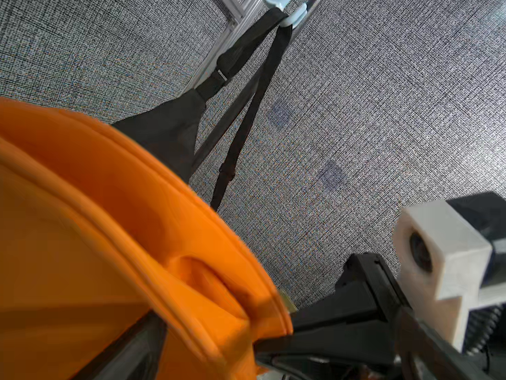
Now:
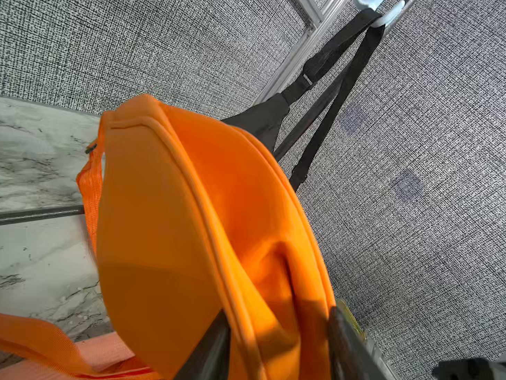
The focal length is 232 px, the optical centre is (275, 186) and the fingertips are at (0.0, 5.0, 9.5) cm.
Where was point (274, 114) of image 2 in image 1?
[190, 112]
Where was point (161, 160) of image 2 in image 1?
out of view
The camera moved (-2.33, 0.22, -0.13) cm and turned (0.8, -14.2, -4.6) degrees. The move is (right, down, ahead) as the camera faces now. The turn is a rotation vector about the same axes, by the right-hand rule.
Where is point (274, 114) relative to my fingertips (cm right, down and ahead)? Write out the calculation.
Same point in image 1: (190, 112)
Lens distortion: small, but non-square pixels can throw off triangulation
Estimated depth ≈ 31.2 cm
Right of the camera ≈ -0.1 cm
Down from the camera ≈ -9.0 cm
Offset = (right, down, depth) − fingertips = (-0.1, -9.0, 31.2) − (0.0, 5.0, 9.5) = (-0.1, -14.0, 21.7) cm
Between the fingers? no
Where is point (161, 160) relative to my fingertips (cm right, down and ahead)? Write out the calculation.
Same point in image 1: out of view, so can't triangulate
Estimated depth ≈ 9.3 cm
Right of the camera = (x − centre x) × depth / focal length = (161 − 275) × 9.3 / 232 = -4.6 cm
Down from the camera = (y − centre y) × depth / focal length = (160 − 186) × 9.3 / 232 = -1.0 cm
Offset = (right, down, depth) − fingertips = (-4.6, -1.0, 9.3) − (0.0, 5.0, 9.5) = (-4.6, -6.0, -0.2) cm
Between the fingers? no
